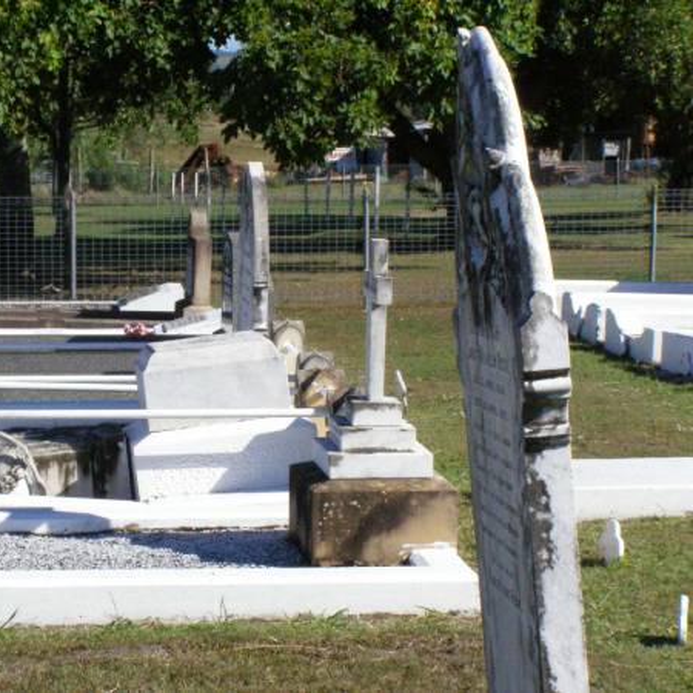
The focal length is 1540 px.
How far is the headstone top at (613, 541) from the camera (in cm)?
749.6
